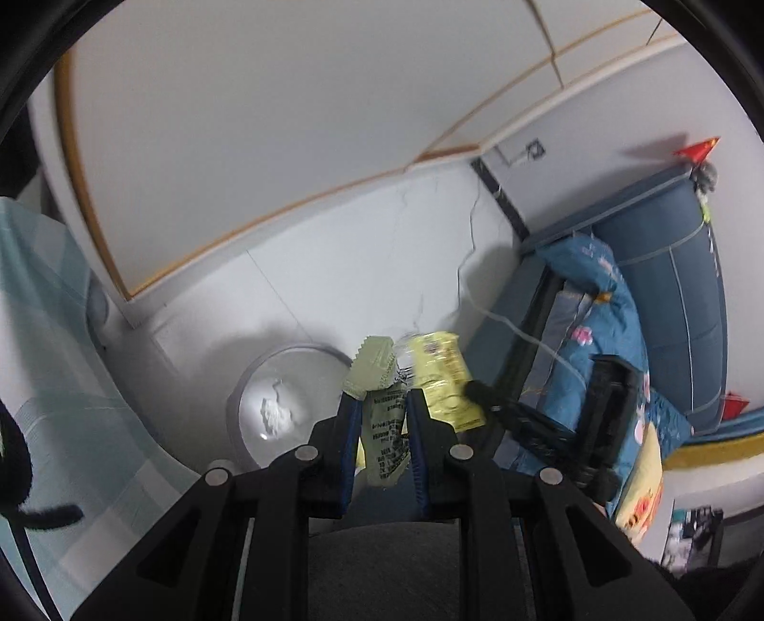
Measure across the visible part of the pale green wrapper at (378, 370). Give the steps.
Physical size ≈ 1.8 cm
Edge pixels: (353, 359), (395, 377)
Apparent size = √((395 - 353)² + (377 - 359)²) = 46 px
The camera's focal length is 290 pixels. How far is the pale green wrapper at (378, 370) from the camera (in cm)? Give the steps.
Distance = focal length × physical size / apparent size = 290 × 1.8 / 46 = 11.3 cm
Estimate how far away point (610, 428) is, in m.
0.152
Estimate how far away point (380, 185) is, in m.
0.806
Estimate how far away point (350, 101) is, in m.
0.298
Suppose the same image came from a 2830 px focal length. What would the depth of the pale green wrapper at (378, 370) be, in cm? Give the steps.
Distance = focal length × physical size / apparent size = 2830 × 1.8 / 46 = 110.7 cm
